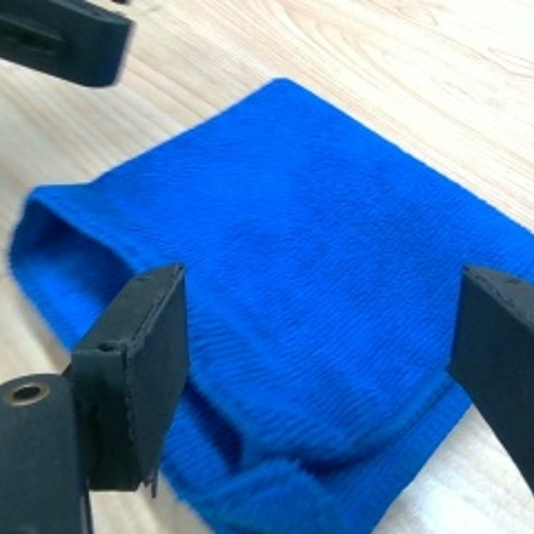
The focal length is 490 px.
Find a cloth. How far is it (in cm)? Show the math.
Pixel: (299, 254)
Opposite edges: (101, 177), (444, 435)
Span in pixels = sqrt((444 - 101)^2 + (435 - 177)^2) = 429 px
Physical span: about 15.3 cm
Distance from the camera = focal length * physical span / span in pixels = 490 * 15.3 / 429 = 17.5 cm
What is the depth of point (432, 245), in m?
0.17
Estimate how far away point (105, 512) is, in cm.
14.4
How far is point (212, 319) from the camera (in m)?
0.16
